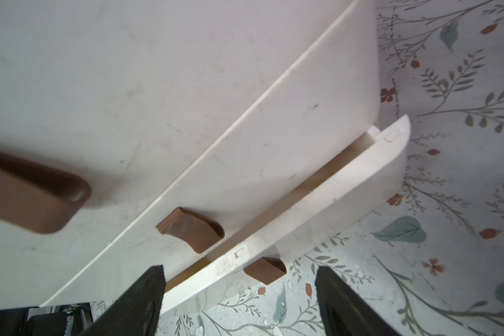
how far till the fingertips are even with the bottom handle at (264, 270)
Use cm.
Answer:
4.1 cm
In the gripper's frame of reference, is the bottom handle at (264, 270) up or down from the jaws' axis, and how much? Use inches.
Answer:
1.9 in down
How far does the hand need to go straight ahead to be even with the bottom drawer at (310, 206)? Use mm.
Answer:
40 mm
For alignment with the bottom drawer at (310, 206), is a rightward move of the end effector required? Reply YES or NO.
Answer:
YES
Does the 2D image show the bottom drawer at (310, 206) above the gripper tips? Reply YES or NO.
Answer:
YES
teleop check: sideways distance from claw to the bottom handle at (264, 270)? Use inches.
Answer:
0.7 in to the right
